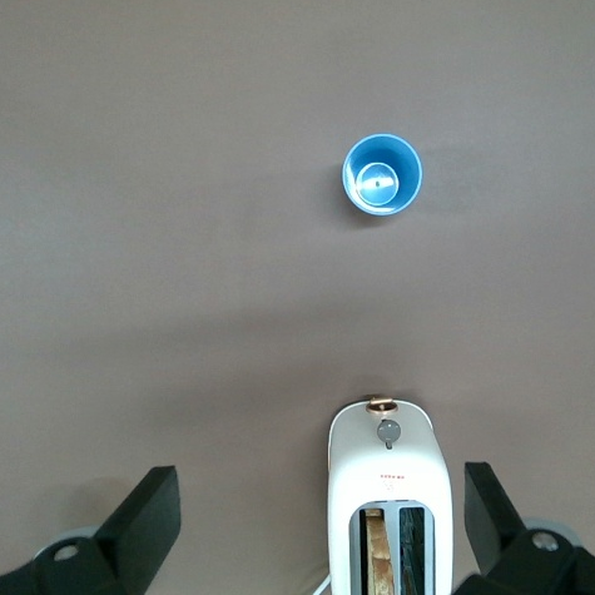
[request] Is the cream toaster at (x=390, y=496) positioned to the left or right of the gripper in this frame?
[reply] right
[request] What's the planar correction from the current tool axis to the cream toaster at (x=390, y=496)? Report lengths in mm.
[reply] right: 51; down: 182
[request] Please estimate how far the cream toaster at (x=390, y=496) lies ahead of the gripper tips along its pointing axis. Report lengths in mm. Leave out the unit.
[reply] 310
